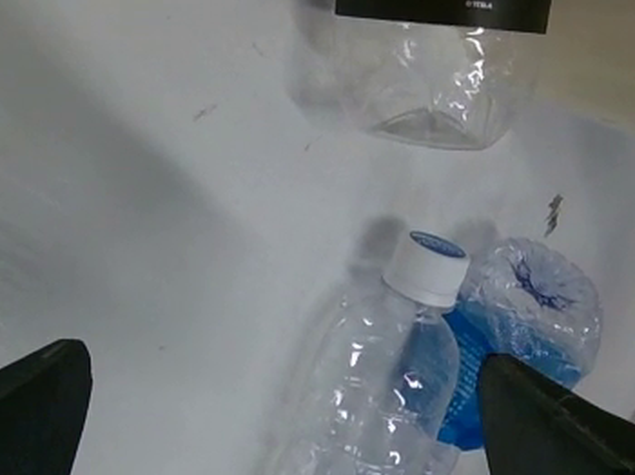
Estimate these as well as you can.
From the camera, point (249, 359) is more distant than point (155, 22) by 95mm.
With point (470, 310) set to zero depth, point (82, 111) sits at -163mm.
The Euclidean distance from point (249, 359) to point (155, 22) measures 145mm.
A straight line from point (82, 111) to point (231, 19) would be 53mm long.
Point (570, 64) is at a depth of 262mm.
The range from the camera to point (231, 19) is 213mm.
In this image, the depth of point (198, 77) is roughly 214mm.
